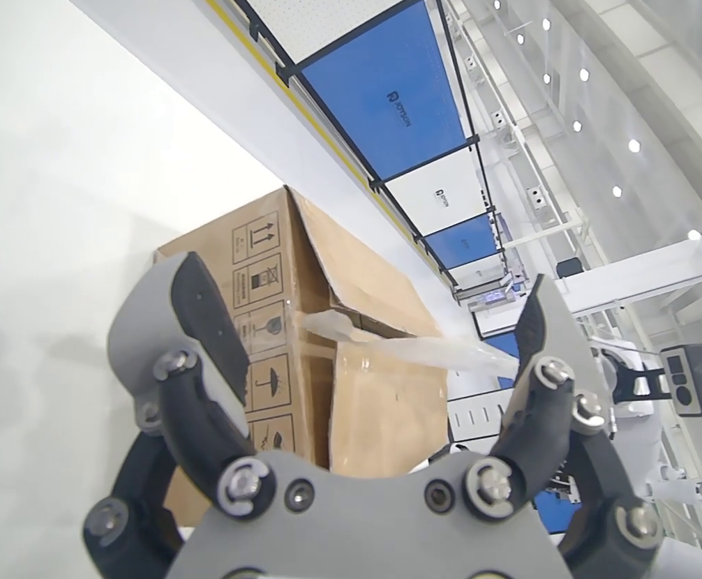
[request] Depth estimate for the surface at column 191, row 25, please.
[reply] 1.497 m.
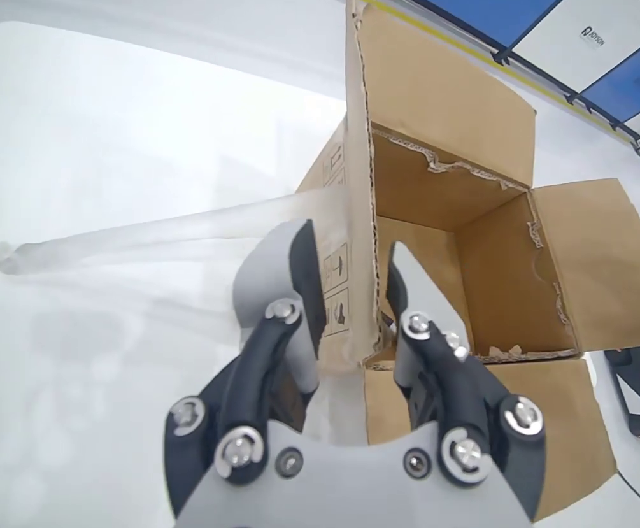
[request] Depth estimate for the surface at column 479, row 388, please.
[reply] 0.074 m.
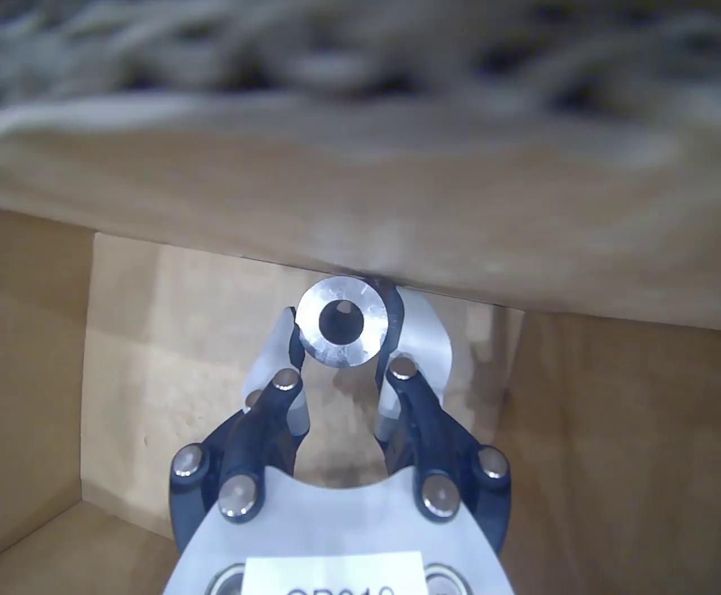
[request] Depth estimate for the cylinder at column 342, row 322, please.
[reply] 0.116 m.
